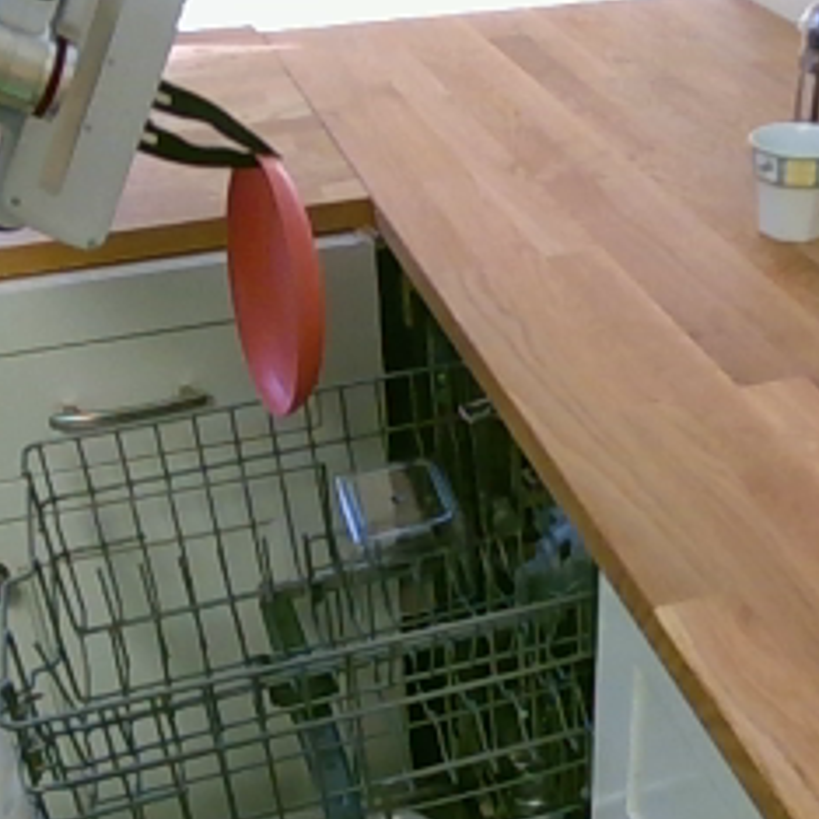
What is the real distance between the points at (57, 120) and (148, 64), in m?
0.070
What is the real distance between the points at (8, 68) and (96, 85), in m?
0.066
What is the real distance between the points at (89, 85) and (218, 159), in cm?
10.2
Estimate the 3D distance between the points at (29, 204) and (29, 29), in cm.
11.5
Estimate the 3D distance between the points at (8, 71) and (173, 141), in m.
0.127
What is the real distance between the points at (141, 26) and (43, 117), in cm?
8.7
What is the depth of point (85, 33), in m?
0.866
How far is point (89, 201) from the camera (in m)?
0.905
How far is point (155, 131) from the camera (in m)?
0.917
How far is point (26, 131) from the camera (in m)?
0.868
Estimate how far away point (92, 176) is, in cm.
90.0
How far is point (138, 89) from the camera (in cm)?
89.4
